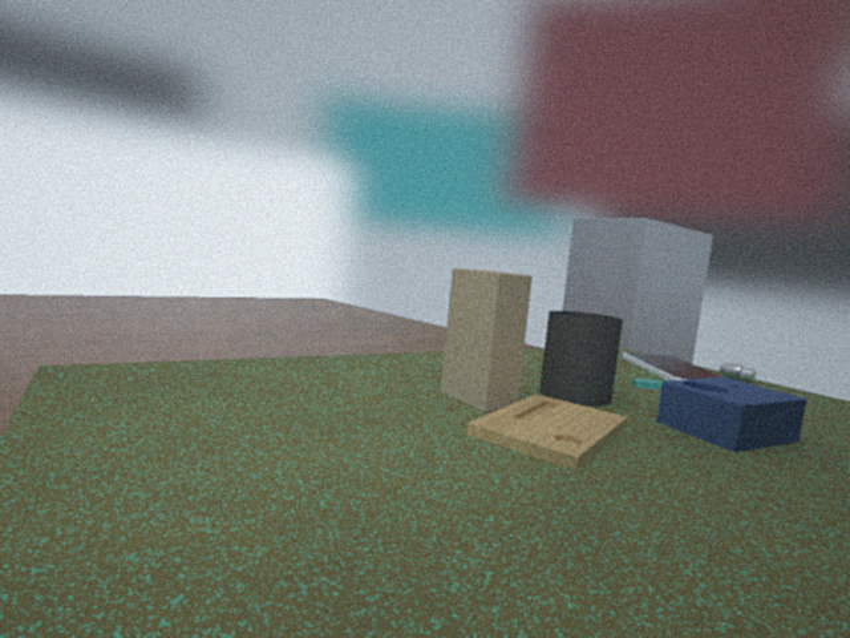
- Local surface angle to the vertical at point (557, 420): 90°
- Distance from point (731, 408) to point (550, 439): 132 millimeters
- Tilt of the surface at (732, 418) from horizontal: 90°
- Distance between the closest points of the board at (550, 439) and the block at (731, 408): 38 millimeters
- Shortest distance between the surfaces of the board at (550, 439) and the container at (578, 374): 25 millimeters
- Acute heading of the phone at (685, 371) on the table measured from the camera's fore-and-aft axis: 0°
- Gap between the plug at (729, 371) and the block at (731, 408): 185 millimeters
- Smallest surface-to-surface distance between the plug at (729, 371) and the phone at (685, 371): 15 millimeters
